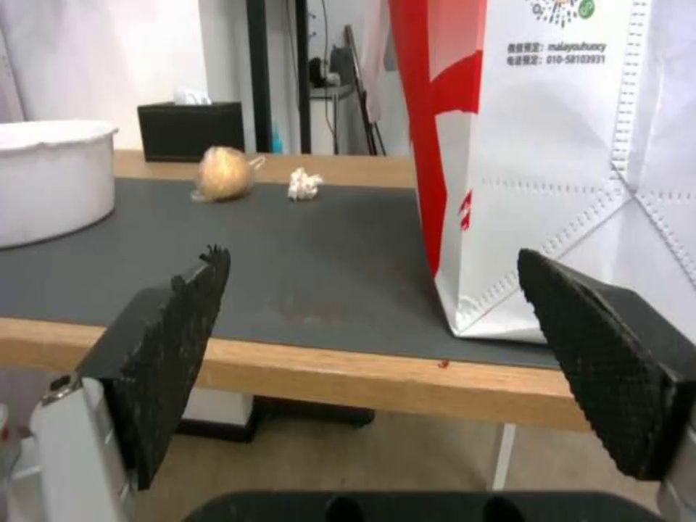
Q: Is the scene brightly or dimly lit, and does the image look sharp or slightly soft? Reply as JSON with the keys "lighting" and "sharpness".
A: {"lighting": "bright", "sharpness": "slightly soft"}
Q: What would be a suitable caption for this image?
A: A robot gripper faces a table holding a white container, a tissue box and a large bag.
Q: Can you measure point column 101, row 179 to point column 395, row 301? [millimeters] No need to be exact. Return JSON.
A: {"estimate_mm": 438}
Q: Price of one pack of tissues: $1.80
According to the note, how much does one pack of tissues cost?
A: One pack of tissues costs $1.80.
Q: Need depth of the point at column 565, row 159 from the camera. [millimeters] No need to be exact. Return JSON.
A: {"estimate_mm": 229}
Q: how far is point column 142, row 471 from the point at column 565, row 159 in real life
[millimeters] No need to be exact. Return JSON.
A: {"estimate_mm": 255}
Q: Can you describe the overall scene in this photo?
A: A gripper with two dark, worn pads reaches toward a wooden-edged table covered with a dark grey mat. On the table are a white round container, a black tissue box, a round tan item in clear plastic, a small crumpled white item and a large red and white bag. Behind it are pale walls and some dark upright posts.
